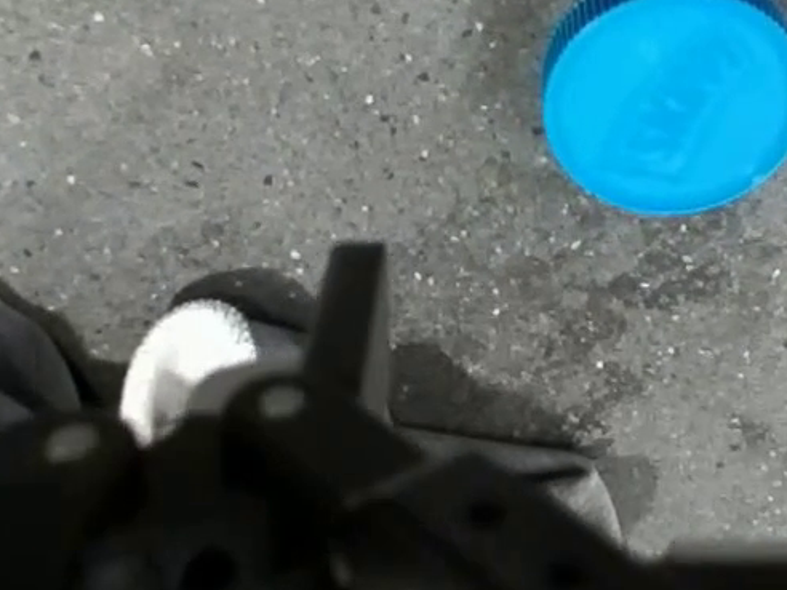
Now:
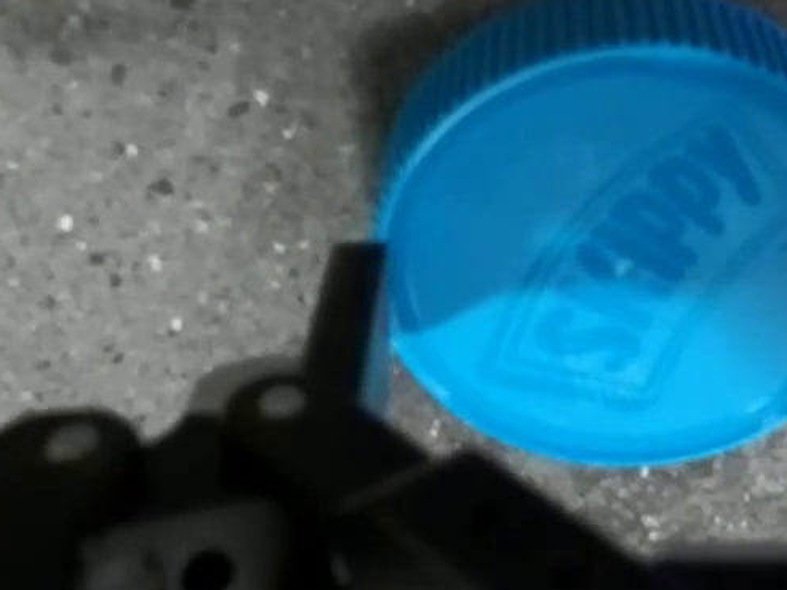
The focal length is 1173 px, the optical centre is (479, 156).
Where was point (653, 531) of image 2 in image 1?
[689, 264]
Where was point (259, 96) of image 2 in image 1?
[478, 26]
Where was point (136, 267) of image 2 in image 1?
[405, 122]
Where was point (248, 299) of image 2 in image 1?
[465, 138]
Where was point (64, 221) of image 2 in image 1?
[368, 98]
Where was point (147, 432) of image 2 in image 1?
[404, 218]
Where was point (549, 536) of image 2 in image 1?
on the gripper
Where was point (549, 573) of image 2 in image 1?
on the gripper
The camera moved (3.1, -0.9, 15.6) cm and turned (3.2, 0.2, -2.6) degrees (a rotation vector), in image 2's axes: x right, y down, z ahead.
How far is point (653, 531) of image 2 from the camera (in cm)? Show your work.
In image 1: (689, 264)
Lens distortion: small
Corrected for the turn = (689, 264) rotated by (-3.2, -0.2, 2.6) degrees = (680, 340)
Shift in y = 340 - 531 = -191 px
Pixels from centre = 340 - 156 = 184 px
Depth = (focal length * move down - pixels from centre * move ahead) / shift = (1173 * (-0.9) - 184 * 15.6) / (-191) = (-1055.7 - 2870.4) / (-191) = -3926.1 / (-191) = 20.6 cm
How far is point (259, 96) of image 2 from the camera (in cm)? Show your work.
In image 1: (478, 26)
Lens distortion: small
Corrected for the turn = (478, 26) rotated by (-3.2, -0.2, 2.6) degrees = (478, 92)
Shift in x = 478 - 259 = 219 px
Pixels from centre = 478 - 479 = -1 px
Depth = (focal length * move right - pixels from centre * move ahead) / shift = (1173 * 3.1 - (-1) * 15.6) / 219 = (3636.3 - (-15.6)) / 219 = 3651.9 / 219 = 16.7 cm
